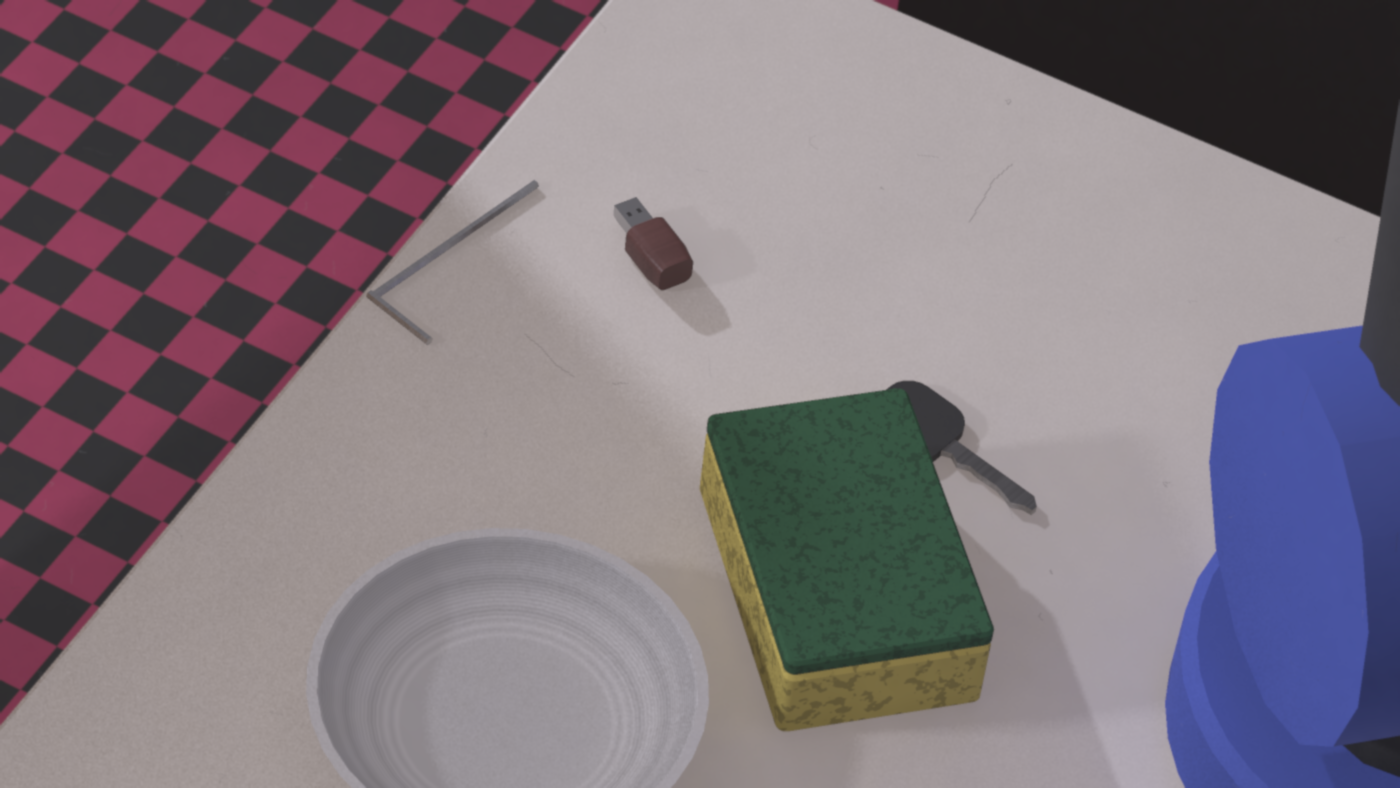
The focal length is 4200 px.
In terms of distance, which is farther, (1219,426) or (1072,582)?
(1072,582)

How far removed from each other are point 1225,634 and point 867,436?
0.12 metres

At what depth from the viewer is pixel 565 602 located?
1193 millimetres

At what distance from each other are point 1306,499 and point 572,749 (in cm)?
22.1

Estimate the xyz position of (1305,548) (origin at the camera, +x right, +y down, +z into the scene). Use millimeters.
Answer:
(157, 40, 1090)

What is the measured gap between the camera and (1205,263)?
1.31m

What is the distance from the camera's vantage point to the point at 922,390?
49.77 inches

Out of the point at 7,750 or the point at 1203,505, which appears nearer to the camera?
the point at 7,750

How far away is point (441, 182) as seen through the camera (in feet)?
7.36

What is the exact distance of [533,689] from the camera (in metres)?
1.18

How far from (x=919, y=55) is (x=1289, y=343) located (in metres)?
0.30

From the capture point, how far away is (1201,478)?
4.115ft

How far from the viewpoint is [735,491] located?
3.915 ft

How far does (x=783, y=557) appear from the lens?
1.18 m

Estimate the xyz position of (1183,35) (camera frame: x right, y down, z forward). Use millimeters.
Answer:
(192, -142, 1667)

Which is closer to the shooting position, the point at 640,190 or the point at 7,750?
the point at 7,750

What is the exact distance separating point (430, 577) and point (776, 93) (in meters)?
0.24
